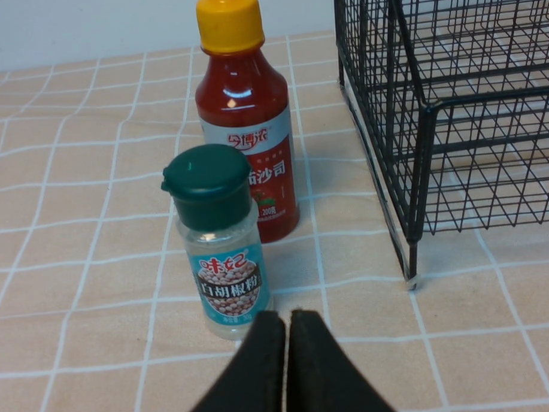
Camera distance of point 346,378?
Somewhere near 8.6 centimetres.
Which one's nearer, point 227,387 or point 311,168?
Point 227,387, I think.
Can you tell how far point 348,272 is from the camera?
31.3 centimetres, roughly.
Say the depth of point 143,135.
Around 44.6 centimetres.
Tell me if point 491,114 is beyond 22 centimetres from the camera. Reply YES or NO.
YES
Compute the depth of point 244,330 in camera coordinates.
About 28.1 centimetres.
